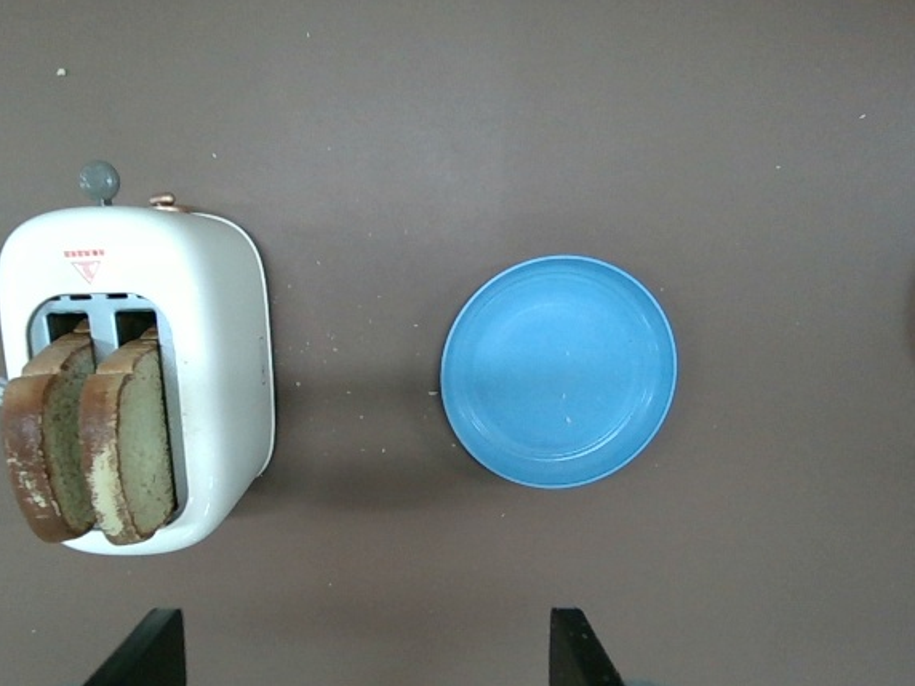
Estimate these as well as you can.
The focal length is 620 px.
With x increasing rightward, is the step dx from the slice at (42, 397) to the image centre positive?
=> Yes.
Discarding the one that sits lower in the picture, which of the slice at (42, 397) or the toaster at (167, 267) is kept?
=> The toaster.
